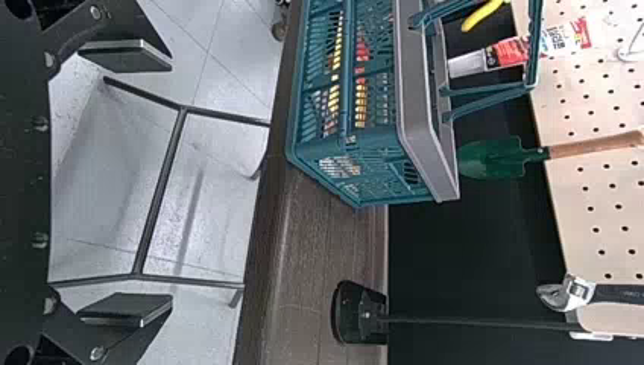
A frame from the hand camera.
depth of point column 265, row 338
Point column 265, row 338 sits about 27.0 centimetres away.
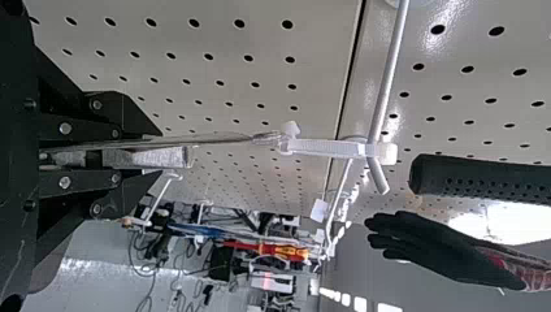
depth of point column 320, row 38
Point column 320, row 38 sits about 16.9 centimetres away.
